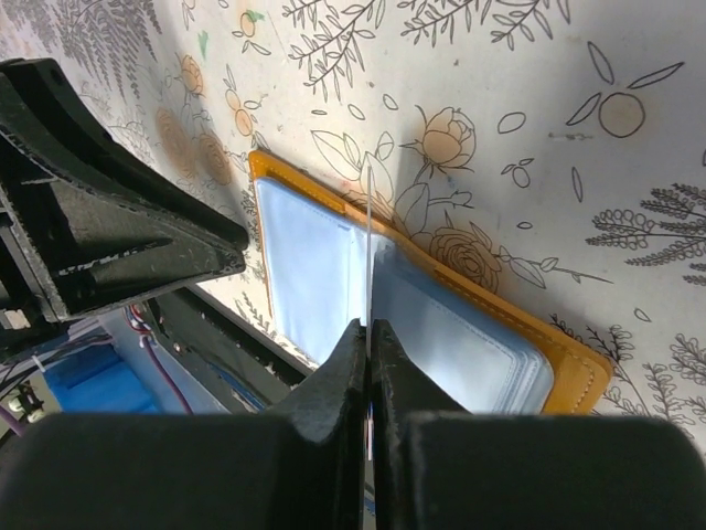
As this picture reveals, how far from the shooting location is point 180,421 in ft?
0.113

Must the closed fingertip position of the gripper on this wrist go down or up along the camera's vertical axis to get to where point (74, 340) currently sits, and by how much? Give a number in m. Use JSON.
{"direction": "down", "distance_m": 0.110}

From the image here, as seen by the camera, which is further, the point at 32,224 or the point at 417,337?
the point at 32,224

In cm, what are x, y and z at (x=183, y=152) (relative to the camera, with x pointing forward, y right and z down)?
(26.3, -9.1, -6.1)

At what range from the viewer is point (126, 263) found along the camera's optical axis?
0.736ft

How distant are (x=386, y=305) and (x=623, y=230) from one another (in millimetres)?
82

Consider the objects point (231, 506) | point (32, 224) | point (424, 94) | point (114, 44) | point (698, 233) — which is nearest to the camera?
point (231, 506)

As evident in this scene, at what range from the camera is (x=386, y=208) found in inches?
6.44

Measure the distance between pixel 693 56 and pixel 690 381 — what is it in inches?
2.93

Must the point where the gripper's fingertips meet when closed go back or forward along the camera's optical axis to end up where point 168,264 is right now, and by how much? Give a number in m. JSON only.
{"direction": "forward", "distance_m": 0.079}

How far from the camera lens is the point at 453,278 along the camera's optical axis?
15.0 centimetres

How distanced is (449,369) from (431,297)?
2.5 cm

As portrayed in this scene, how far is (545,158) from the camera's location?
0.113 metres

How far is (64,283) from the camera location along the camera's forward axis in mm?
213

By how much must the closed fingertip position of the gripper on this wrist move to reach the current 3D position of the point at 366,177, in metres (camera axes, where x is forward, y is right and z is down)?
(0.014, -0.001, -0.050)

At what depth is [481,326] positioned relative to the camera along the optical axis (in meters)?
0.139

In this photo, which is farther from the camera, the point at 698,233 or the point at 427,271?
the point at 427,271

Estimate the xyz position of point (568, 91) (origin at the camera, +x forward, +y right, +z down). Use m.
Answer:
(0.102, 0.047, -0.038)

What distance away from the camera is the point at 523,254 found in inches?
5.14

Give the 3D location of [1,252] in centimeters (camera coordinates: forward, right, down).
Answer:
(20.1, -14.5, -0.5)

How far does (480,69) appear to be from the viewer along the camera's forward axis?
115 mm

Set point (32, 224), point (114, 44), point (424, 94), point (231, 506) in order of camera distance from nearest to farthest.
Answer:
point (231, 506), point (424, 94), point (32, 224), point (114, 44)

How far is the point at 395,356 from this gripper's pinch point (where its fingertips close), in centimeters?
3.9

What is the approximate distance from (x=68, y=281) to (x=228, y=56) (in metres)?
0.120

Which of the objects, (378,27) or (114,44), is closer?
(378,27)

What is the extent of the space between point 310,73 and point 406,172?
48 millimetres

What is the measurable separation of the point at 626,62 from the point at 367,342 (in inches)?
3.36
